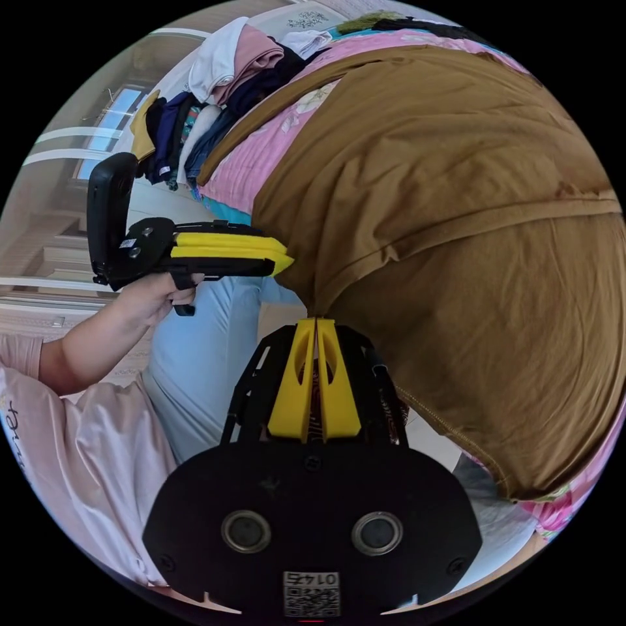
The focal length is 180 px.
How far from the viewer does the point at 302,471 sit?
0.136ft

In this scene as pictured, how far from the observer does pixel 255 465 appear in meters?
0.04

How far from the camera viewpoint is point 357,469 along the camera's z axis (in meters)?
0.04

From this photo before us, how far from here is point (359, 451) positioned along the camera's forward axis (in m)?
0.05

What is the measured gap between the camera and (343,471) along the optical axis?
1.62 inches

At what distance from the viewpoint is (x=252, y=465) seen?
0.139ft
